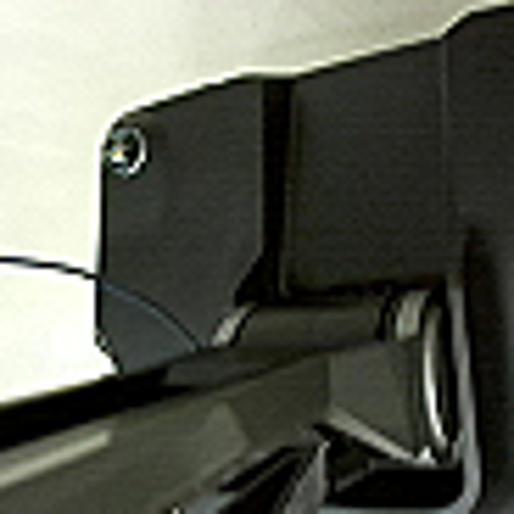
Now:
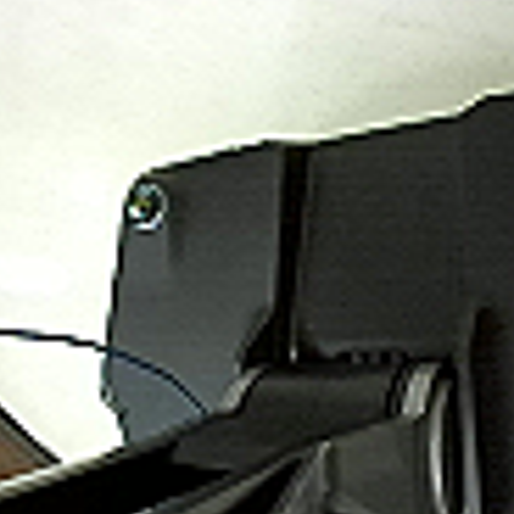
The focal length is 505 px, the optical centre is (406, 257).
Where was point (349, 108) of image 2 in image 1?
[327, 39]
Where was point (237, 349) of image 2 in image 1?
[227, 287]
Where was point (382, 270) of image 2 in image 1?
[369, 203]
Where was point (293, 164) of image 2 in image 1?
[272, 99]
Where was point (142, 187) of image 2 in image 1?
[119, 130]
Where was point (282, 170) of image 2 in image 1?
[262, 105]
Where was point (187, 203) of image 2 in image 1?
[165, 145]
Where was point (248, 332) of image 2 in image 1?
[237, 271]
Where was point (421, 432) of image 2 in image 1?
[414, 352]
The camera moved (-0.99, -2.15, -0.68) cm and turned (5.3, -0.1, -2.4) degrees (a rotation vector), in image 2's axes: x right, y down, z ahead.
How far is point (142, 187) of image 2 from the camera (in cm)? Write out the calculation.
In image 1: (119, 130)
Lens distortion: small
Without the rotation = (119, 130) rotated by (-5.3, 0.1, 2.4) degrees = (130, 167)
Shift in y = 167 − 187 = -20 px
Pixels from centre = 167 − 257 = -90 px
Depth = (focal length × move down − pixels from centre × move ahead) ÷ shift = (505 × (-2.15) − (-90) × (-0.68)) ÷ (-20) = (-1085.75 − 61.2) ÷ (-20) = -1146.95 ÷ (-20) = 57.3 cm
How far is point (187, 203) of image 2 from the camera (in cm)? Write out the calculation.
In image 1: (165, 145)
Lens distortion: small
Without the rotation = (165, 145) rotated by (-5.3, 0.1, 2.4) degrees = (174, 183)
Shift in y = 183 − 203 = -20 px
Pixels from centre = 183 − 257 = -74 px
Depth = (focal length × move down − pixels from centre × move ahead) ÷ shift = (505 × (-2.15) − (-74) × (-0.68)) ÷ (-20) = (-1085.75 − 50.32) ÷ (-20) = -1136.07 ÷ (-20) = 56.8 cm
